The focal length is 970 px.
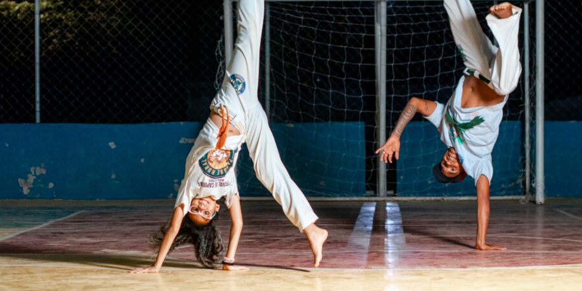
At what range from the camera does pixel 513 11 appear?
750 centimetres

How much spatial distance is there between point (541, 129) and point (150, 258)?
6.67 metres

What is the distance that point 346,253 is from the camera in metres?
7.56

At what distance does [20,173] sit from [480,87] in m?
7.43

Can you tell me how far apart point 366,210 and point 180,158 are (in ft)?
10.1

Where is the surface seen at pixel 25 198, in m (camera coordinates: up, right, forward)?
(-0.73, -3.66, 13.15)

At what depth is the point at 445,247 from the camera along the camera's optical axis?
7.99 metres

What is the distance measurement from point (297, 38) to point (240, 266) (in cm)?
725

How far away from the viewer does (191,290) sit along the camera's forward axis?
5.78 metres

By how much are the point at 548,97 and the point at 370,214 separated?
8.80 m

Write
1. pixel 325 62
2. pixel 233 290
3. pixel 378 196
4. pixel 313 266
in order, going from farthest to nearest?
pixel 325 62 → pixel 378 196 → pixel 313 266 → pixel 233 290

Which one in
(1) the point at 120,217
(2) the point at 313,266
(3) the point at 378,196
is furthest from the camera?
(3) the point at 378,196

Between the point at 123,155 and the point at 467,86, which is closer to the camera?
the point at 467,86

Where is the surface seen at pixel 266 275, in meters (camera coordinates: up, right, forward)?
(-0.86, -0.16, 6.43)

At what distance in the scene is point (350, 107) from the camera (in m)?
18.9

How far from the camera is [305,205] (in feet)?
21.7

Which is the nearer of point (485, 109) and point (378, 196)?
point (485, 109)

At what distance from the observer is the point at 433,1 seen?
1376 cm

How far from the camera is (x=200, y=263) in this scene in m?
6.82

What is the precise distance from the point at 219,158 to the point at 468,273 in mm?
1830

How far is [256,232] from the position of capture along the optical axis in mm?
9108

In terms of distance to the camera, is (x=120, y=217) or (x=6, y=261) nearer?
(x=6, y=261)

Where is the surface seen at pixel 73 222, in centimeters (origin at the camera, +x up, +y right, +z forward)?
(-81, -228, 1007)
